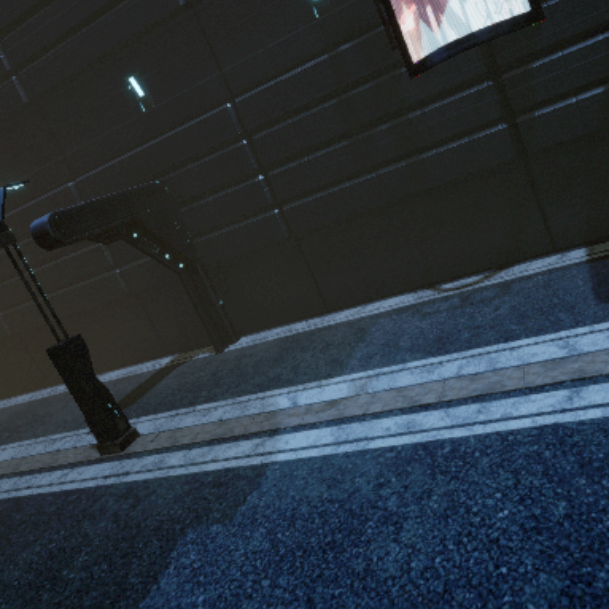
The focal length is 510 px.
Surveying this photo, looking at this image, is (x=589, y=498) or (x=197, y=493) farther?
(x=197, y=493)

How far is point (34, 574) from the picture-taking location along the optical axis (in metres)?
8.54

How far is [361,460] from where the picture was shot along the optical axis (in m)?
7.15

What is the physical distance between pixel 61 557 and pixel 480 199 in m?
9.78

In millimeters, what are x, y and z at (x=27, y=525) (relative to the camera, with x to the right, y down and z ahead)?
(-4666, 3718, 10216)

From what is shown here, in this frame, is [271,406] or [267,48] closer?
[271,406]

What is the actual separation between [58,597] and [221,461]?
2547mm

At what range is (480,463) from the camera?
595 cm

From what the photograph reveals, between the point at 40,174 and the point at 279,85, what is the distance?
866cm

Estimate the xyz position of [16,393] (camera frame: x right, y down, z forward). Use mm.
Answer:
(-10725, 3168, 21865)

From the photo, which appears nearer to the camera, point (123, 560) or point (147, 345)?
point (123, 560)

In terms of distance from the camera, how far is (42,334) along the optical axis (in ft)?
63.5

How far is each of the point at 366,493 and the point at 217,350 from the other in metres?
8.99

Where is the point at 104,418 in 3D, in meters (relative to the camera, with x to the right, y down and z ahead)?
(-3.83, 2.15, 11.10)

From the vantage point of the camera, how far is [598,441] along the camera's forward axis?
210 inches

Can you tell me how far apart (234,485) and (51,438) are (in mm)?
8219

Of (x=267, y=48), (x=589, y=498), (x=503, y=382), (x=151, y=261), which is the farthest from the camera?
(x=151, y=261)

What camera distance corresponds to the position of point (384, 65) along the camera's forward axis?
10.2 metres

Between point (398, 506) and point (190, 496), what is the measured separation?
12.2ft

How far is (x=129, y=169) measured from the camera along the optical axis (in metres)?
14.4

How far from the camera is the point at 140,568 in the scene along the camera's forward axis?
739 cm

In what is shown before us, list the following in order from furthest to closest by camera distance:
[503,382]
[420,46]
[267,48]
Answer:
[267,48], [420,46], [503,382]

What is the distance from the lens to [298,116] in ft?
38.2
